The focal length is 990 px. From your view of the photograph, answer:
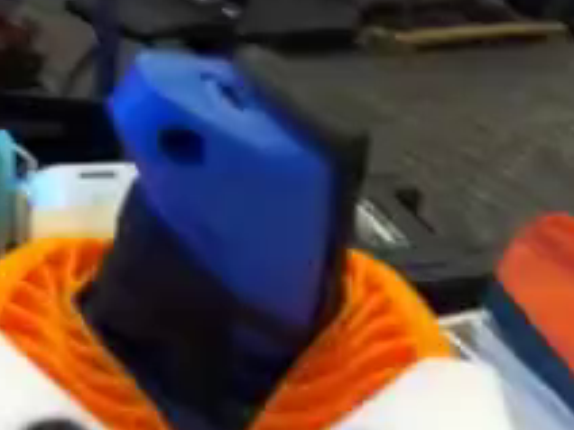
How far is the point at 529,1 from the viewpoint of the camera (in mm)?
4624

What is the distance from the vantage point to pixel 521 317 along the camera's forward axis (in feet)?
2.496

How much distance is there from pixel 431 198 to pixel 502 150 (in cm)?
49.9

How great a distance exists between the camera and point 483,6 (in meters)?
4.563

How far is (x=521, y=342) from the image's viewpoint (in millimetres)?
756

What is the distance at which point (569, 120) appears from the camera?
12.125 feet

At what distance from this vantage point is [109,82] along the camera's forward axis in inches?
94.54

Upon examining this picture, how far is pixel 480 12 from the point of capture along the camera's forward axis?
454.7cm

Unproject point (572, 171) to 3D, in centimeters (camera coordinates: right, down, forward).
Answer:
(91.4, -14.4, 330.6)

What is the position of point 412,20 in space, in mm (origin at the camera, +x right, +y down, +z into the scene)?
(538, -850, 4337)

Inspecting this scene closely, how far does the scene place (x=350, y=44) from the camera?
413.8 centimetres

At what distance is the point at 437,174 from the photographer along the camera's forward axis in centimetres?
314.9

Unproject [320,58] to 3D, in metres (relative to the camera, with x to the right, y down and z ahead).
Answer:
(0.129, -0.627, 3.943)
